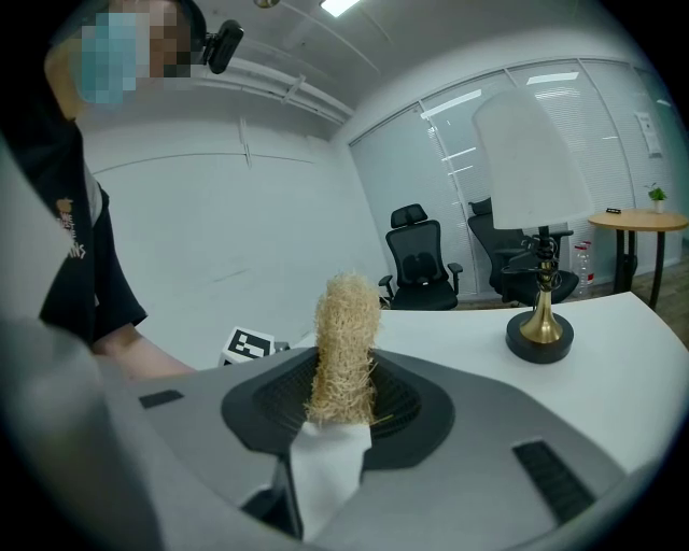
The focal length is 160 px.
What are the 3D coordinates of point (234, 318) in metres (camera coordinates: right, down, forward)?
(-0.834, 0.362, 1.080)

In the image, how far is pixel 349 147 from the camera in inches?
78.71

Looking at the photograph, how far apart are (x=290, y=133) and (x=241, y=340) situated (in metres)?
2.370

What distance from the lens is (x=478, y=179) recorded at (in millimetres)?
1234

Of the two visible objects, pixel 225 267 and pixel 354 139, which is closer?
pixel 225 267

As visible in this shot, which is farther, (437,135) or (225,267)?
(437,135)

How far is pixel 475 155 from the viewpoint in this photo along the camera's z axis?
116.0 cm

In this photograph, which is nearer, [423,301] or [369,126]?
[423,301]

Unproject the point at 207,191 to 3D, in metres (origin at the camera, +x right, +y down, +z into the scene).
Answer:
(-1.106, -0.647, 1.011)

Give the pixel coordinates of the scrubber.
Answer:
(342, 350)

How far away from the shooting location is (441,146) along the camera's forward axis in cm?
133.5

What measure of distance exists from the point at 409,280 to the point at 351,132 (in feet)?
6.956

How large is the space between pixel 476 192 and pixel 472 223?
0.545 m

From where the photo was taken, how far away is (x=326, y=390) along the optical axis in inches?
3.40

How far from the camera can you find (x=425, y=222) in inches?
55.19

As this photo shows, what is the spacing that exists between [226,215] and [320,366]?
4.849 feet

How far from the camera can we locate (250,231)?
1.250 metres

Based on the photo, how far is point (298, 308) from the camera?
1475 millimetres
